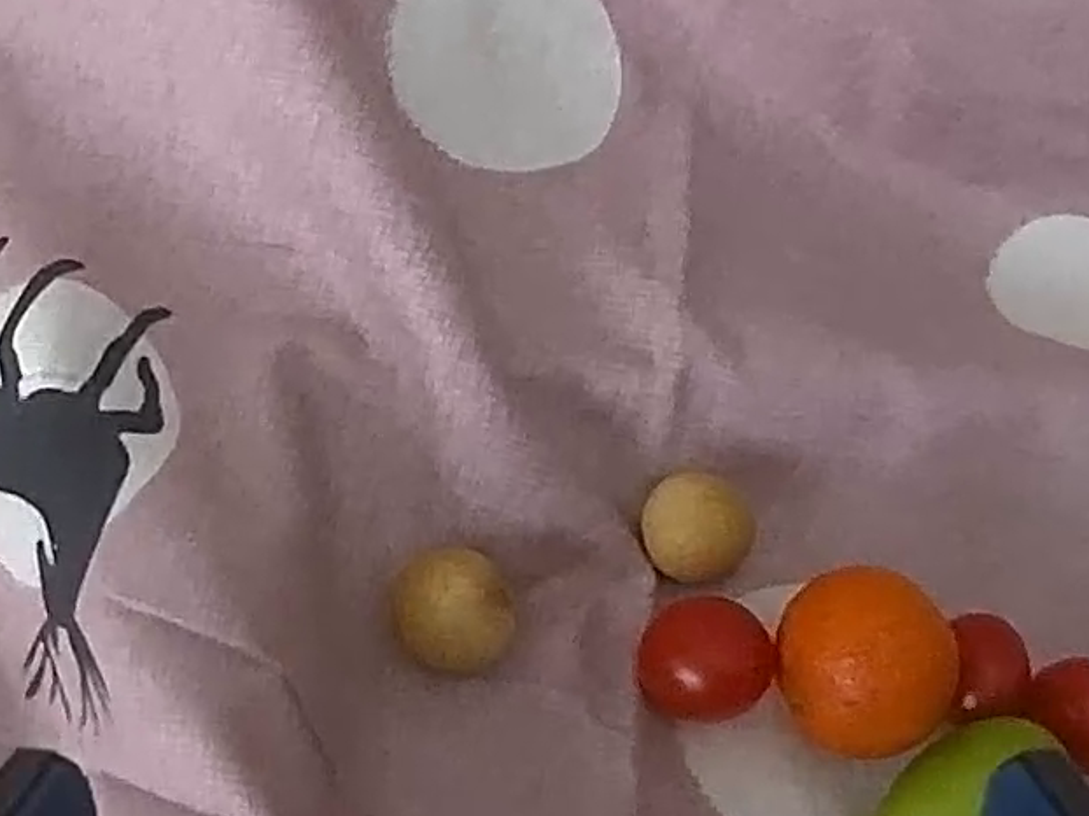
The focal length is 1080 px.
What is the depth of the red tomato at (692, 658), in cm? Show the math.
Real size ≈ 3.0 cm
Edges: (636, 658), (776, 658)
Apparent size = 776 − 636 = 140 px
Depth = focal length × real size ÷ apparent size = 1080 × 3.0 ÷ 140 = 23.1 cm
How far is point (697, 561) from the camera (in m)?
0.24
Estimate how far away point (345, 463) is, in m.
0.23
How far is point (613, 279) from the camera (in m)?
0.26
